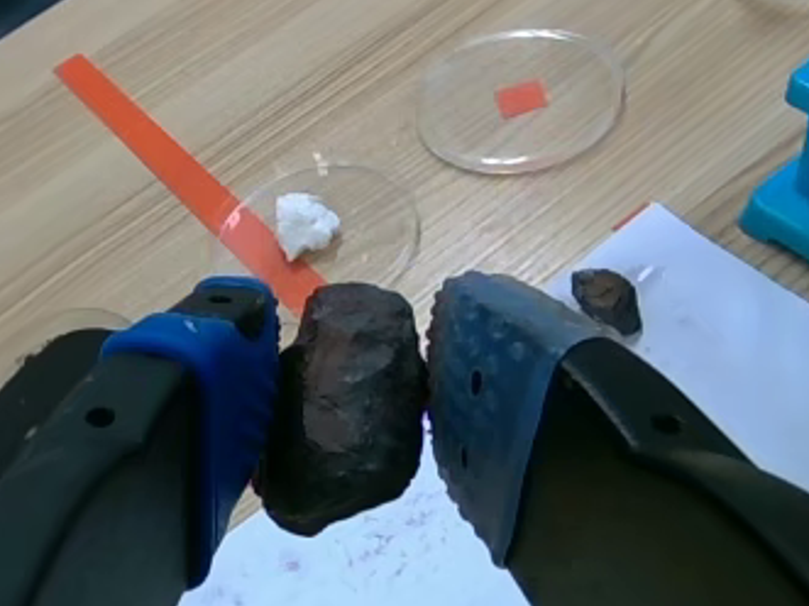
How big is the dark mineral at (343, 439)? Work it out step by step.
True size ≈ 3.7 cm
Endpoints: (324, 529), (376, 288)
Apparent size = sqrt((376 - 324)^2 + (529 - 288)^2) = 247 px
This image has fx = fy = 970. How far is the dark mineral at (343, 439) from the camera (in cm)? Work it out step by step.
Depth = focal length * true size / apparent size = 970 * 3.7 / 247 = 14.5 cm
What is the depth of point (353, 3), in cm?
51.3
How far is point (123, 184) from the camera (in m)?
0.47
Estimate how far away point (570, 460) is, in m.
0.11
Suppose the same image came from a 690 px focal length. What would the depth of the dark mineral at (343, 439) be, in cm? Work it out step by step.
Depth = focal length * true size / apparent size = 690 * 3.7 / 247 = 10.3 cm
